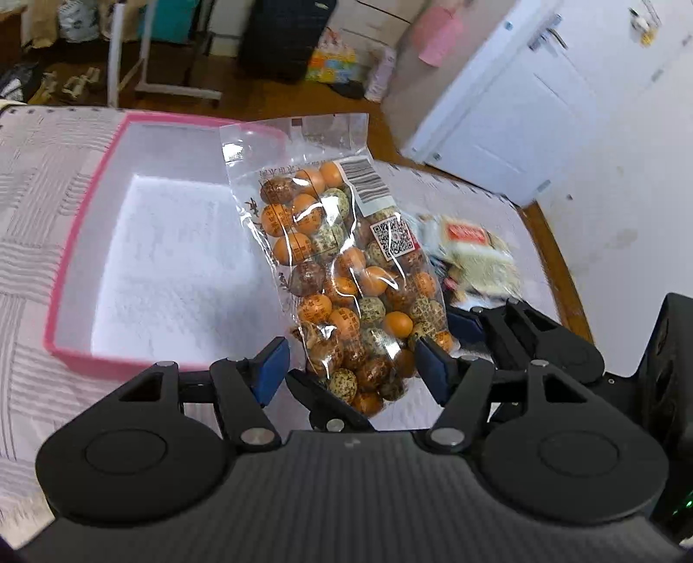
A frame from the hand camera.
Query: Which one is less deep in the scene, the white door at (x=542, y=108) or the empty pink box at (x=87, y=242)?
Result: It looks like the empty pink box is nearer.
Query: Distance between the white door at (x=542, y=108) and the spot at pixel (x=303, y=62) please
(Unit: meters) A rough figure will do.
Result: Estimated: 1.20 m.
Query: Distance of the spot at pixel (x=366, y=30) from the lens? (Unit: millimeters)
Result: Roughly 1433 mm.
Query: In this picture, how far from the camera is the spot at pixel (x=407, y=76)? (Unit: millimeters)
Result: About 1467 mm.
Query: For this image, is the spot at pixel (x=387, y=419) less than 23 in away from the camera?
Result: yes
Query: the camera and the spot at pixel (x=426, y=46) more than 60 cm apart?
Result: yes
